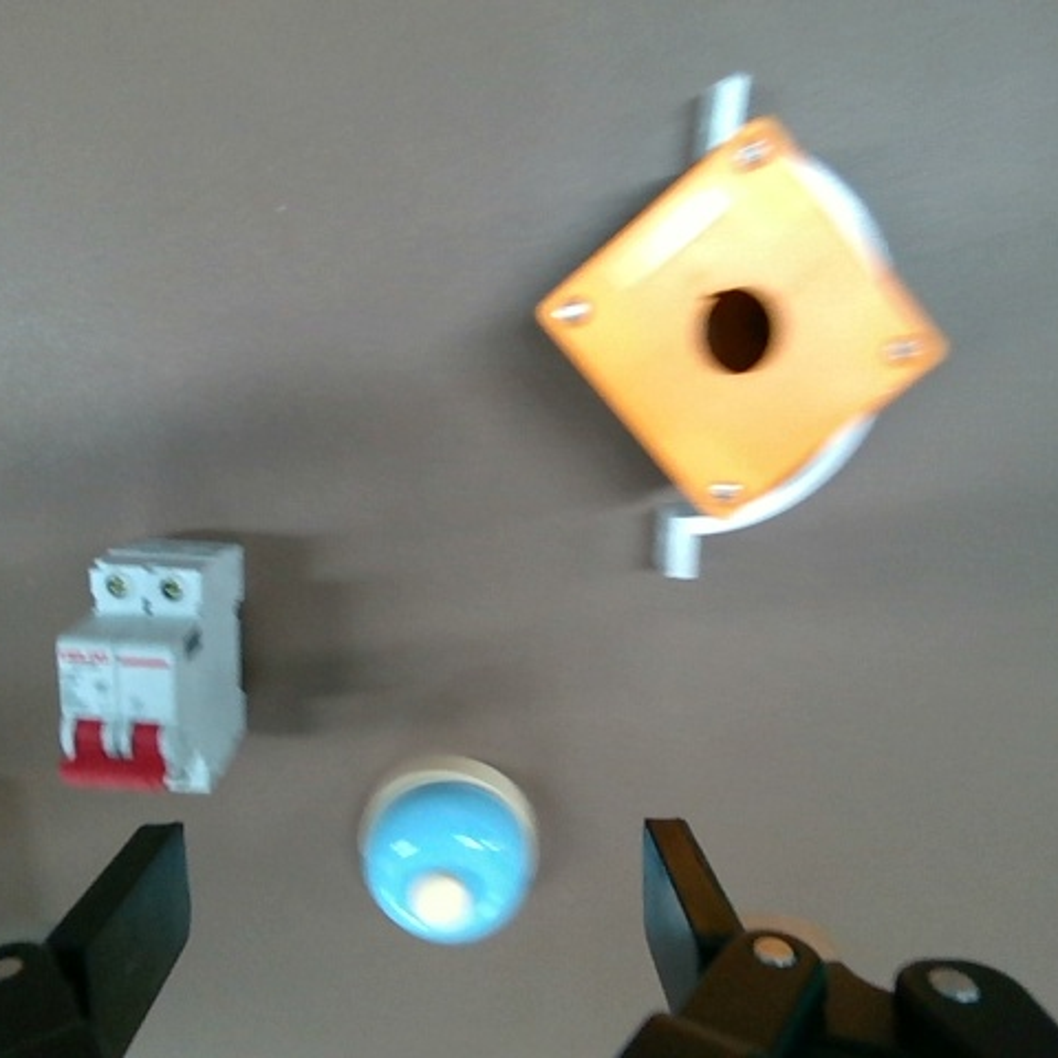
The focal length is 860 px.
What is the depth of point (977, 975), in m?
0.097
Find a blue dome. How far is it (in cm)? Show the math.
Pixel: (446, 845)
Edge pixels: (448, 757), (448, 944)
Apparent size = 944 - 757 = 187 px
Real size ≈ 6.4 cm
Depth = focal length × real size / apparent size = 860 × 6.4 / 187 = 29.4 cm
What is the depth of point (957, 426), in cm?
28.3
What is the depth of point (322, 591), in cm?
30.9
